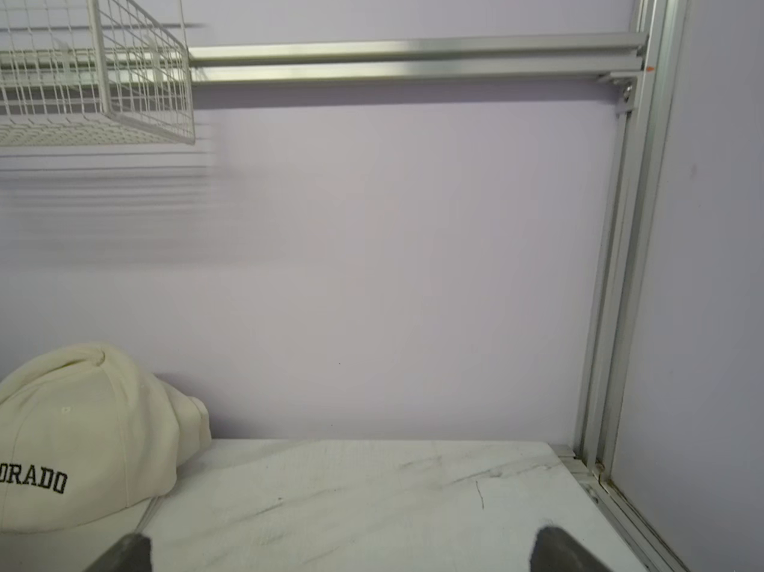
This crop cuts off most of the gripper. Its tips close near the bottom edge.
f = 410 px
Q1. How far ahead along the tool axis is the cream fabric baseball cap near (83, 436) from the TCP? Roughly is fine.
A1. about 20 cm

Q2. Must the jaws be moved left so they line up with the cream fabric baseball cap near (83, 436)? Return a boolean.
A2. true

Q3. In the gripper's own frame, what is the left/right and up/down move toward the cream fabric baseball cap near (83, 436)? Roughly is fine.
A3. left 22 cm, then down 15 cm

